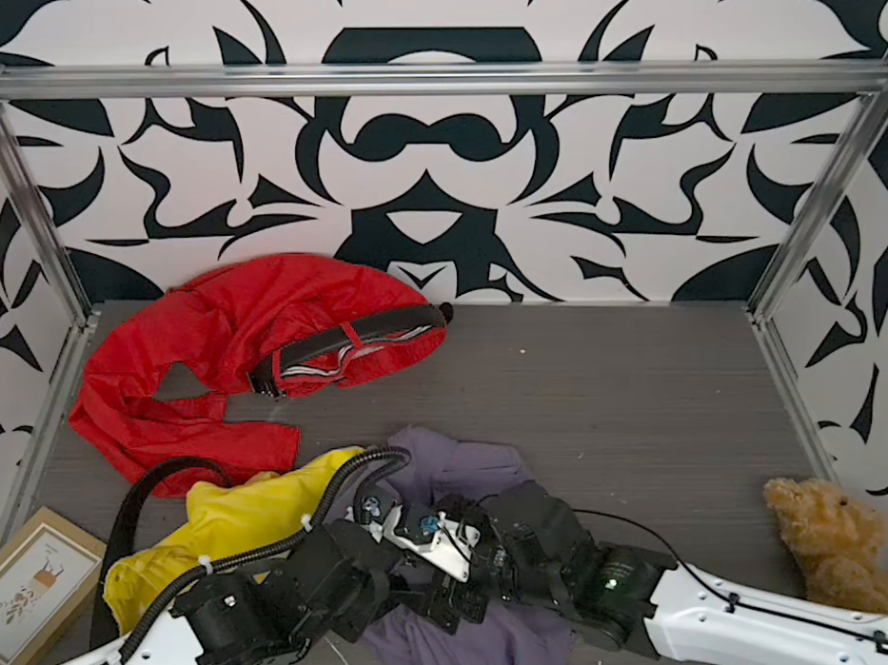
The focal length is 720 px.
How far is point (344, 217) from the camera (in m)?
1.133
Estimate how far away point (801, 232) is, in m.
1.127
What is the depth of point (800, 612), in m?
0.509
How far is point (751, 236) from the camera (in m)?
1.156
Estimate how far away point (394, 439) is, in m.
0.985
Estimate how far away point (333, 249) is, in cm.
118.6
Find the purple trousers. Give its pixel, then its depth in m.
(512, 655), 0.791 m
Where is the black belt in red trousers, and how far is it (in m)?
(266, 378), 1.031 m
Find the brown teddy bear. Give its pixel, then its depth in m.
(835, 538), 0.877 m
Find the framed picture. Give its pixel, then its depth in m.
(16, 601), 0.895 m
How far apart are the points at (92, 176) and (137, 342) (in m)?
0.269
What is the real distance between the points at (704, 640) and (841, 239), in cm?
80.4
